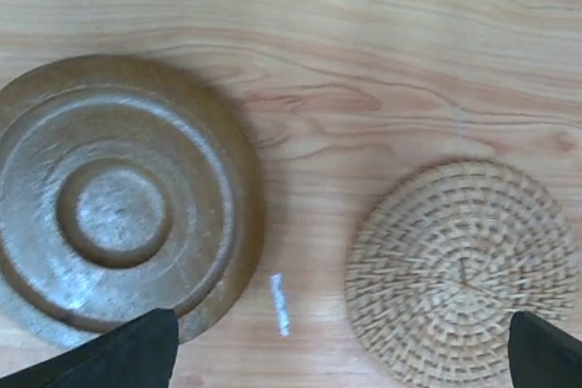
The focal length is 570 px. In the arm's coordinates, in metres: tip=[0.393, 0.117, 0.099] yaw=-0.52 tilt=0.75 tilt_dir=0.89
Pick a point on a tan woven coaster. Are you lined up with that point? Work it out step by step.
Tan woven coaster: at (470, 246)
Spot straight below the gripper: (317, 276)
Error right in the image ≈ 0.063 m
Error up in the image ≈ 0.012 m
Image right, in the arm's axes = (cos(yaw), sin(yaw)) = (cos(-0.52), sin(-0.52)) = (0.868, -0.497)
Image up, in the arm's axes = (-sin(yaw), cos(yaw)) = (0.497, 0.868)
Move = error right × image right + error up × image up = 0.063 × (0.868, -0.497) + 0.012 × (0.497, 0.868) = (0.061, -0.021) m
New position = tip + move = (0.393, 0.117) + (0.061, -0.021) = (0.454, 0.096) m
Length of the move = √(0.061² + (-0.021)²) = 0.065 m
Lined up (within 0.02 m)? 0.065 ≥ 0.02, so no
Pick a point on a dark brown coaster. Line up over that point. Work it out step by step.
Dark brown coaster: at (109, 188)
Spot straight below the gripper: (317, 276)
Error right in the image ≈ -0.077 m
Error up in the image ≈ 0.036 m
Image right, in the arm's axes = (cos(yaw), sin(yaw)) = (cos(-0.52), sin(-0.52)) = (0.868, -0.497)
Image up, in the arm's axes = (-sin(yaw), cos(yaw)) = (0.497, 0.868)
Move = error right × image right + error up × image up = -0.077 × (0.868, -0.497) + 0.036 × (0.497, 0.868) = (-0.049, 0.070) m
New position = tip + move = (0.393, 0.117) + (-0.049, 0.070) = (0.344, 0.187) m
Length of the move = √((-0.049)² + 0.070²) = 0.085 m
Already lined up (within 0.02 m)? 0.085 ≥ 0.02, so no
